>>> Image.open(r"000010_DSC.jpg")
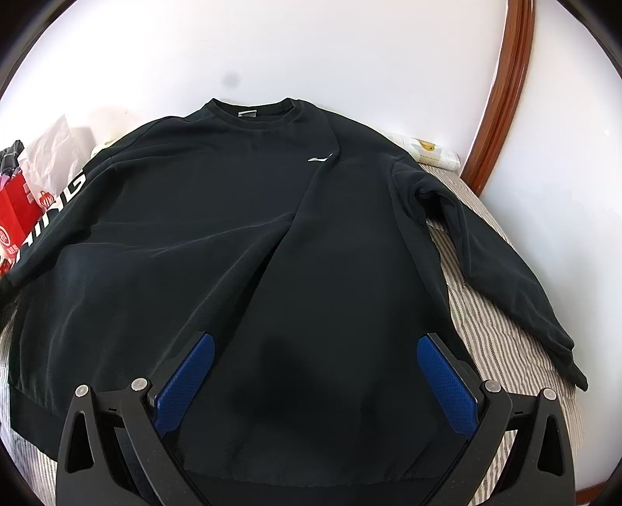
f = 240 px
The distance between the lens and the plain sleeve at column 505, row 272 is 22.9 cm.
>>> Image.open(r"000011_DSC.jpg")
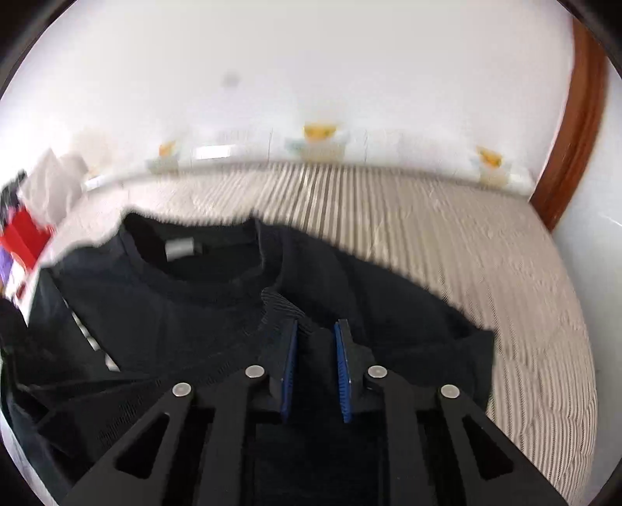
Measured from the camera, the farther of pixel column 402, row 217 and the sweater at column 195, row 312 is pixel column 402, row 217.
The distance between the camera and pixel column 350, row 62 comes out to 21.8 cm.
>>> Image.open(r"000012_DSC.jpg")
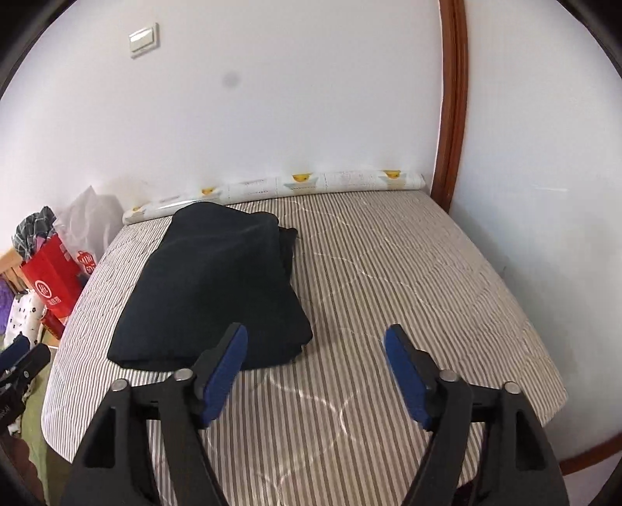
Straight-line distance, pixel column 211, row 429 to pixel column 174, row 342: 12.3 cm.
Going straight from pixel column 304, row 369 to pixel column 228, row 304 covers 13.2 cm.
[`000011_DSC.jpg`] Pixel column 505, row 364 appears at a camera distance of 12.8 cm.
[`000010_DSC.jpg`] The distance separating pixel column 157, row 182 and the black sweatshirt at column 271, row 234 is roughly 22.2 cm.
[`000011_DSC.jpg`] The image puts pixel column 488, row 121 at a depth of 23.2 cm.
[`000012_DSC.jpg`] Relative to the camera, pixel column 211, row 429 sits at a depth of 20.3 cm.
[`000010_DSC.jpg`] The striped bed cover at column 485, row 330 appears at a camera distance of 19.0 cm.
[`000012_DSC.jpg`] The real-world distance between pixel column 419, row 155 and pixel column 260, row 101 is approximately 45.3 cm.
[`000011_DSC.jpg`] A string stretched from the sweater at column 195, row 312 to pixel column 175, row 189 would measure 22.4 cm.
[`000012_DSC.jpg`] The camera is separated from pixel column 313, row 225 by 48.6 cm.
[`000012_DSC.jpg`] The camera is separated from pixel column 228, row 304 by 30.8 cm.
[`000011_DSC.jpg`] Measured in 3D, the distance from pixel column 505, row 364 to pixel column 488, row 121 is 31.7 cm.
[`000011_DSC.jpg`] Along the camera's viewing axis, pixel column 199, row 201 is 26.9 cm out.
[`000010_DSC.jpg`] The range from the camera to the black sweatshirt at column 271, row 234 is 21.3 cm.
